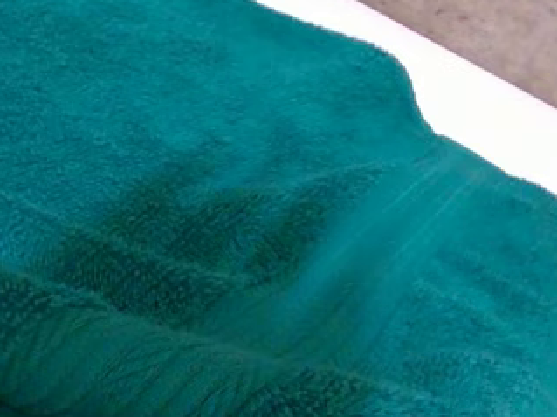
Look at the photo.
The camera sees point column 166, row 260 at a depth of 0.21 m.
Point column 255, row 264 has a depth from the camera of 0.23 m.
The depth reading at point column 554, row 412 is 0.24 m.
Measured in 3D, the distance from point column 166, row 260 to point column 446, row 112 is 0.32 m.
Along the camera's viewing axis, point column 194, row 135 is 0.28 m out.
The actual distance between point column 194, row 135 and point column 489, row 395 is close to 0.14 m.
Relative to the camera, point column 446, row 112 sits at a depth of 0.48 m.
